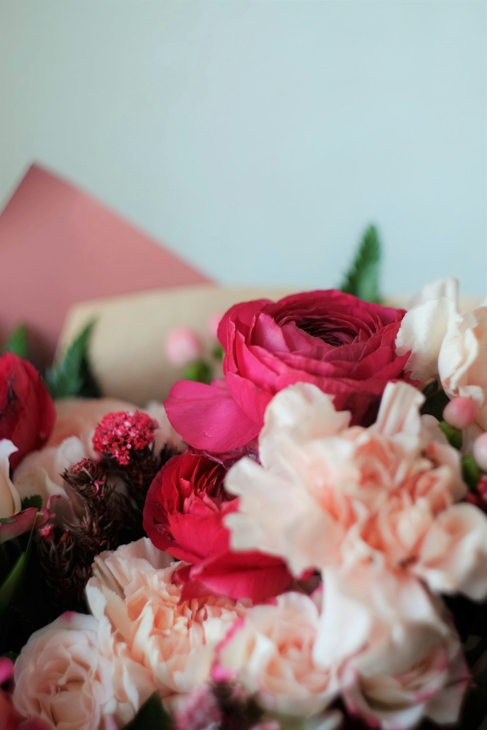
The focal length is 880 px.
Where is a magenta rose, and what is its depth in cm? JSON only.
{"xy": [285, 360], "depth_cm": 28.0}
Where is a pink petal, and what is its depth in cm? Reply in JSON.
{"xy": [208, 417], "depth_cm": 30.6}
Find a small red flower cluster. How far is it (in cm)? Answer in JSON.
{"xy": [124, 434], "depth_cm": 32.3}
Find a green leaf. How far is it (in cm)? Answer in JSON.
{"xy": [365, 269], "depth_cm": 45.5}
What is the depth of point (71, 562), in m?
0.313
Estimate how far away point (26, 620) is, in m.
0.319
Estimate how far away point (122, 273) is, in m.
0.524
